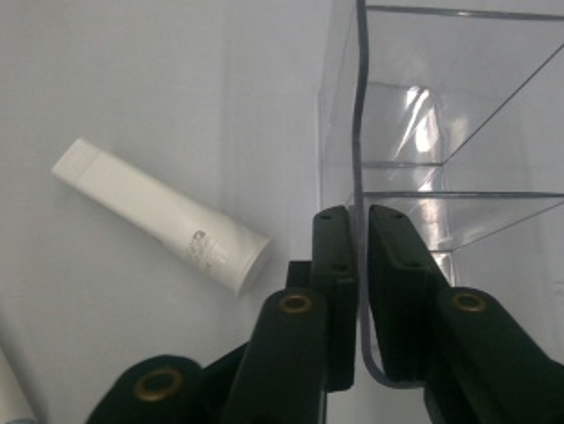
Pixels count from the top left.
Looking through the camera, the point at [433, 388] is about 6.9cm away.
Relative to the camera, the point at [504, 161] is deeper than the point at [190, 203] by 3.0cm.
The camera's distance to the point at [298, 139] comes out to 19.2cm.
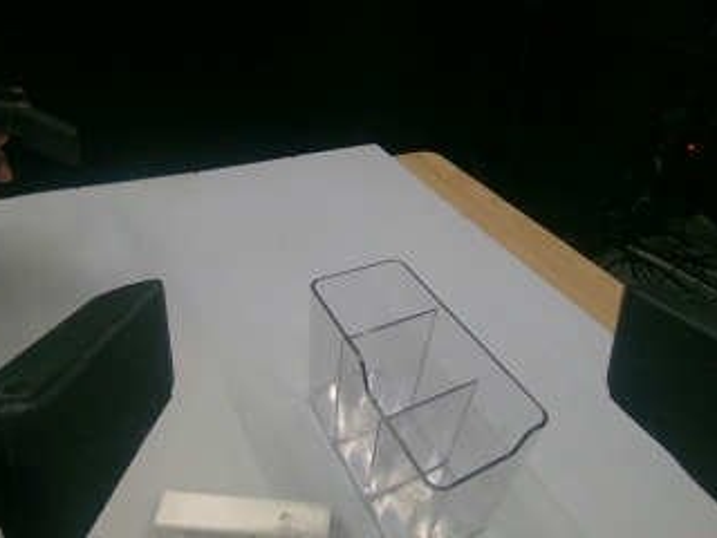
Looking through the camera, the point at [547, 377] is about 37.4cm away.
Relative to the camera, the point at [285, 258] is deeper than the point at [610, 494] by 15.4cm.
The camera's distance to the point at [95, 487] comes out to 6.6cm.
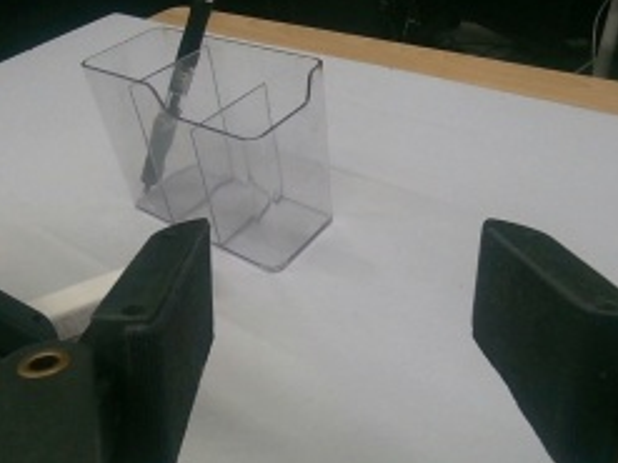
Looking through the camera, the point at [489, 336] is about 9.7cm away.
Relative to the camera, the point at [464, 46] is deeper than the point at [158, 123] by 191.5cm.
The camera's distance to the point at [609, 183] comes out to 34.4cm.
